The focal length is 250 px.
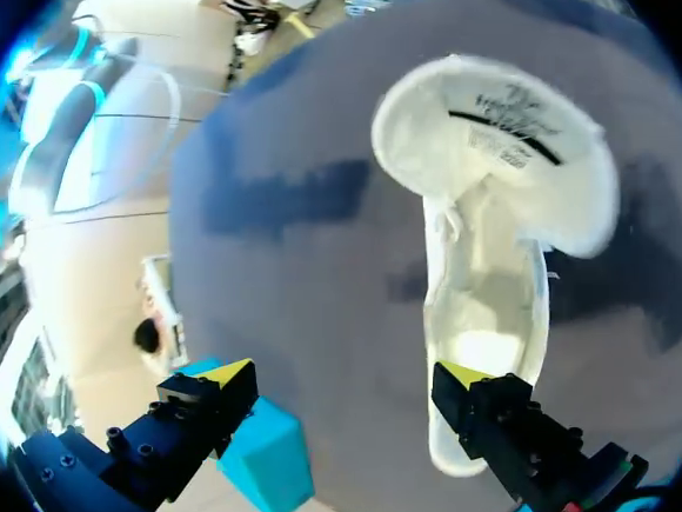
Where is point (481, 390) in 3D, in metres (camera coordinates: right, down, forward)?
(0.047, 0.045, 0.065)

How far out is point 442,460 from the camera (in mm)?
99

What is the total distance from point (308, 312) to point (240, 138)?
32.4 centimetres

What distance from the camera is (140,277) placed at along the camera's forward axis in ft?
5.205

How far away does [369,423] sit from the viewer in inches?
10.91

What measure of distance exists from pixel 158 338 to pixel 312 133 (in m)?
1.598

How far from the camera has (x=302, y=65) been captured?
11.11 inches

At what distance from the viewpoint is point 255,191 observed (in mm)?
364

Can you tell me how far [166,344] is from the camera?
118.9cm

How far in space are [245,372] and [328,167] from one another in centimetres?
23.9

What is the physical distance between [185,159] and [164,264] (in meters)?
1.452

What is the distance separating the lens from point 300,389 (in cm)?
35.5

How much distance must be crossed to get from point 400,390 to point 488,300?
0.497 ft

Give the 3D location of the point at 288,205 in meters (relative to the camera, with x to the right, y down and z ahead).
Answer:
(-0.069, -0.067, 0.321)

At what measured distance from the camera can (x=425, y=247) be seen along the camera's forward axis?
0.219 meters

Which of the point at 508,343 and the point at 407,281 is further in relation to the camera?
the point at 407,281

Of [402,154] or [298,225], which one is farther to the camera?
[298,225]

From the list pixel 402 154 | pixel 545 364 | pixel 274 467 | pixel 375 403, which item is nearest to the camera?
pixel 402 154

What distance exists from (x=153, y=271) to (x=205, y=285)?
53.40 inches

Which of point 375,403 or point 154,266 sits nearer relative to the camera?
point 375,403

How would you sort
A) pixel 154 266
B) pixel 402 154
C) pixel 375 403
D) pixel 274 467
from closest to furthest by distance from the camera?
pixel 402 154
pixel 375 403
pixel 274 467
pixel 154 266

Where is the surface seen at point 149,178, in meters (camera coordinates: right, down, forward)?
(-1.516, -0.640, 1.476)

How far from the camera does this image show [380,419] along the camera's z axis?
0.267 meters
